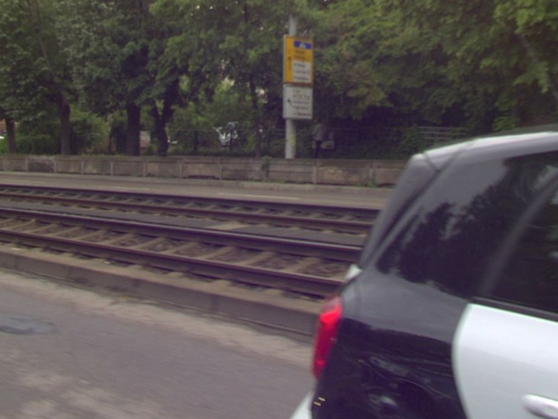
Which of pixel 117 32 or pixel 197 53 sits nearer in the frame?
pixel 197 53

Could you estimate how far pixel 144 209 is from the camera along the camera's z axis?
43.6 ft

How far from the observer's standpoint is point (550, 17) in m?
17.2

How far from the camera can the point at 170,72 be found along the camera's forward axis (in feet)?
88.5

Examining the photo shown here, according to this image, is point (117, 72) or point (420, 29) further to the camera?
point (117, 72)

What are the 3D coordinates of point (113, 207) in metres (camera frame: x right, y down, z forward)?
(-3.30, -0.04, 13.60)

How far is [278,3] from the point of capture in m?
24.9

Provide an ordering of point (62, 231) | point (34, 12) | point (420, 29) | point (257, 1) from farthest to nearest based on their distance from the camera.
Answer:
point (34, 12) → point (420, 29) → point (257, 1) → point (62, 231)

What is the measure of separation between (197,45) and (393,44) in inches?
294

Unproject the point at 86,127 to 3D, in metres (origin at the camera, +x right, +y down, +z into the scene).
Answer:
(-12.37, -5.08, 43.18)

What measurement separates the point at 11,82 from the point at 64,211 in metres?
25.5

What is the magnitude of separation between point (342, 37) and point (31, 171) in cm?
1627

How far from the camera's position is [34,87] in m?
34.9

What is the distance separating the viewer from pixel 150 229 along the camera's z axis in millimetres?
9853

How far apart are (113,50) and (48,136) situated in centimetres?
2312

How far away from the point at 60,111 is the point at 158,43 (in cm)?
1156

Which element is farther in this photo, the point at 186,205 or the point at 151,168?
the point at 151,168

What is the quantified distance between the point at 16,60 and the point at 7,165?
5.29 meters

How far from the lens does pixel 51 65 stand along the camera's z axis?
35482mm

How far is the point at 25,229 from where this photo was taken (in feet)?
35.2

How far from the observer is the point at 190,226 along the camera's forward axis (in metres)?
10.5

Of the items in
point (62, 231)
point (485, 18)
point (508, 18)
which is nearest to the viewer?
point (62, 231)

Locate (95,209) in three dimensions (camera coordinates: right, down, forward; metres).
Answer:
(-3.37, 0.01, 12.53)
